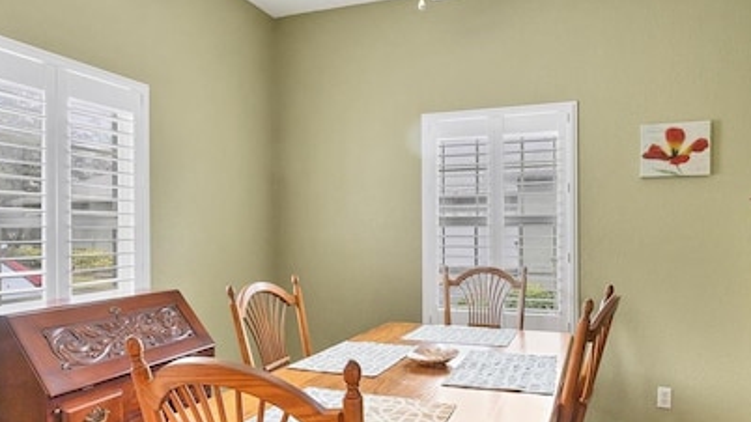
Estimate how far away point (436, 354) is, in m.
2.010
